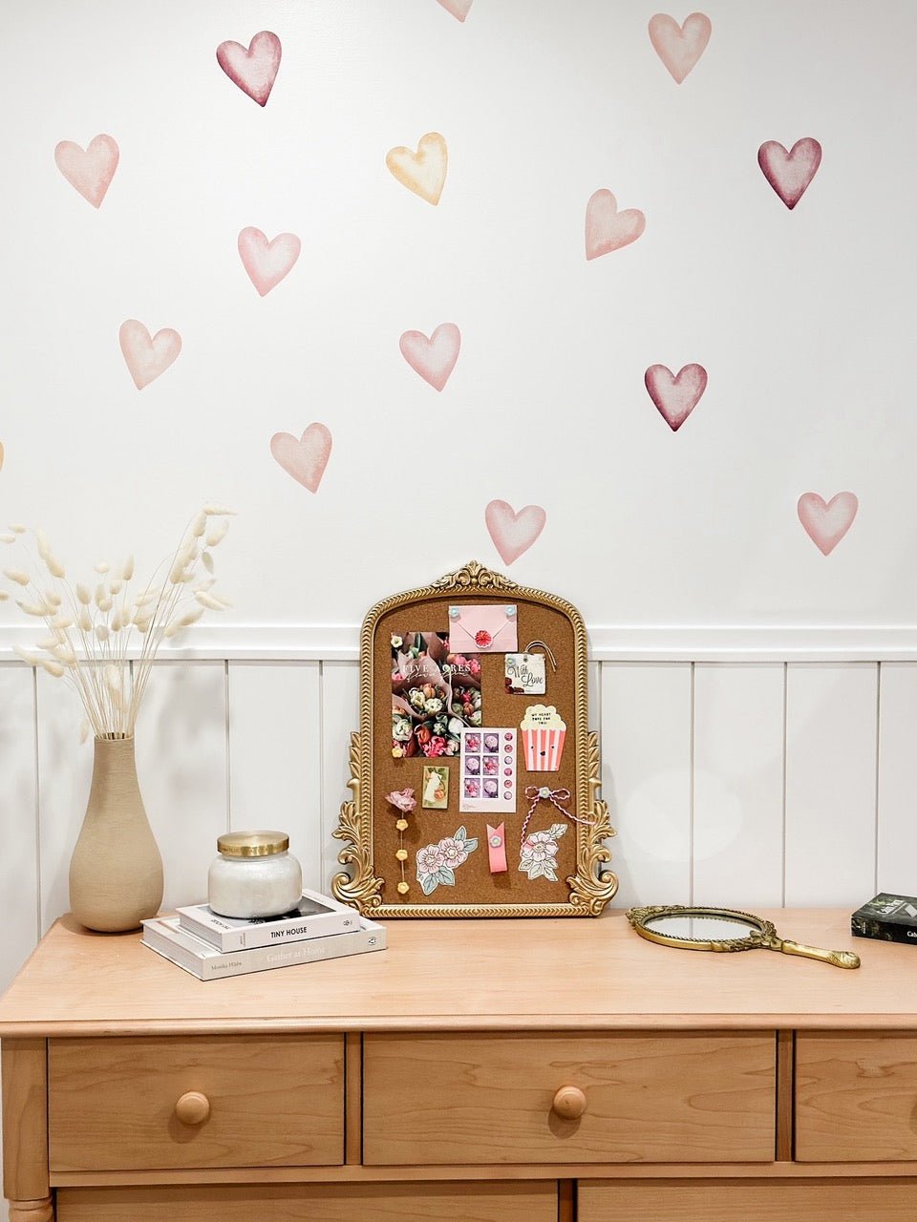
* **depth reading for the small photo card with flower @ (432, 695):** 1.89 m
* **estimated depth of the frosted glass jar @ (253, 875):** 1.73 m
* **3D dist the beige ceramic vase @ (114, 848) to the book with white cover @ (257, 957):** 0.23 m
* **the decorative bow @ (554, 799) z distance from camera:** 1.89 m
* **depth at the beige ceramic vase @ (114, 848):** 1.80 m
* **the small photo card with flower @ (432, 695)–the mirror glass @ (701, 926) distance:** 0.42 m
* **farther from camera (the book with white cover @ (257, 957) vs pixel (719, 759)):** pixel (719, 759)
